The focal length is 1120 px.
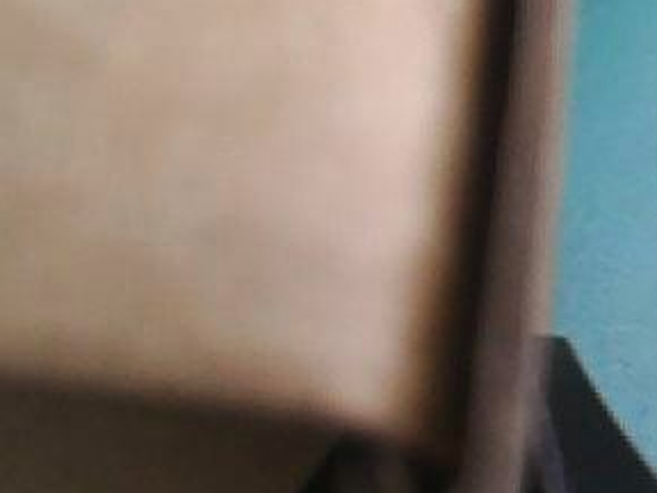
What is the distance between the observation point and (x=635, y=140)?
25.9 cm

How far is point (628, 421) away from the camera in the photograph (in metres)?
0.234

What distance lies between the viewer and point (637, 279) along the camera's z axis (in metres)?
0.246

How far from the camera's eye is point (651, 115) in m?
0.261

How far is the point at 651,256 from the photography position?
0.812 feet

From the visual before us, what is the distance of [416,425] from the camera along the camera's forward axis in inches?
3.88

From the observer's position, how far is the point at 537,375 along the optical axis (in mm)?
108

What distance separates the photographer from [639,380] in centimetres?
23.7

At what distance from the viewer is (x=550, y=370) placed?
11.0cm
